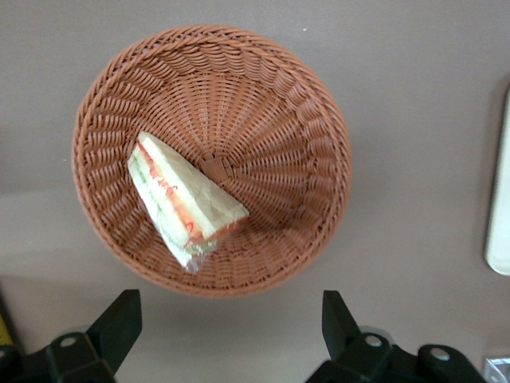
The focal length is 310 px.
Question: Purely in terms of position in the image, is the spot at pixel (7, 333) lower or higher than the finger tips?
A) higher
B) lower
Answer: B

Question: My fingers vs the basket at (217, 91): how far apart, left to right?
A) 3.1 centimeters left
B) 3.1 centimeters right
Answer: A

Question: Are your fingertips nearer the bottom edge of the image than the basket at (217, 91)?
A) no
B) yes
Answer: B

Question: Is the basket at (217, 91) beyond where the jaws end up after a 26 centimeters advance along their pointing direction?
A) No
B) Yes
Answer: A

